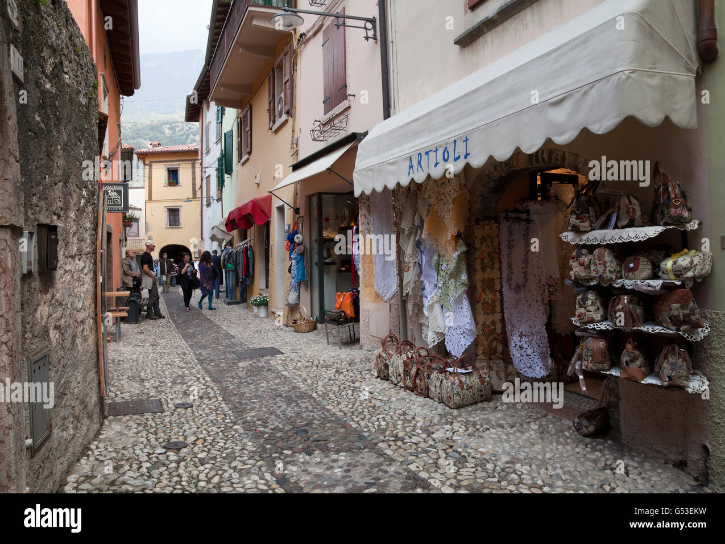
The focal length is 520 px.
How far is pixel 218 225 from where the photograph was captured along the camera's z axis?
17.2 metres

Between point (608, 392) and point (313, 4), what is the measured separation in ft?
28.7

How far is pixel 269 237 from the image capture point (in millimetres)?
13708

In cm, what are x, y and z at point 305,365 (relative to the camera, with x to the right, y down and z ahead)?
(-78, 127, 700)

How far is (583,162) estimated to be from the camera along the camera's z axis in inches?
159

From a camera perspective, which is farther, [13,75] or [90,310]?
[90,310]

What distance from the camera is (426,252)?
18.3 ft

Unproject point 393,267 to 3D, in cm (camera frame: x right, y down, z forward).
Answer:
(37, -5, 614)

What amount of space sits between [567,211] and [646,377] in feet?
8.49

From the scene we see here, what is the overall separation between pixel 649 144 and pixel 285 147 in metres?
9.00

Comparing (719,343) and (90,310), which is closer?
(719,343)

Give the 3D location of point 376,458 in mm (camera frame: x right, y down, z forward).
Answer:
(101, 1383, 3820)

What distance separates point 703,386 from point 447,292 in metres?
2.52

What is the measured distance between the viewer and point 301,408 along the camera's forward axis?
5.11 metres

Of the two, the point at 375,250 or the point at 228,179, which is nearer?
the point at 375,250

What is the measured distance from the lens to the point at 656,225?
3.32 metres

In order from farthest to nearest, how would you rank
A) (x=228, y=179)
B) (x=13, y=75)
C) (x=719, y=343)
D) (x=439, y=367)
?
(x=228, y=179) > (x=439, y=367) > (x=719, y=343) > (x=13, y=75)

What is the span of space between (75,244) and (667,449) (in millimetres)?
4516

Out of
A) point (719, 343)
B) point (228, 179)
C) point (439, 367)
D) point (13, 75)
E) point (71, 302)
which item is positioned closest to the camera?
point (13, 75)

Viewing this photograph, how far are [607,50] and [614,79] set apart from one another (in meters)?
0.22

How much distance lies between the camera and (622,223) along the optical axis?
11.3 feet

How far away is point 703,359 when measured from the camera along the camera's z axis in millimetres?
3216
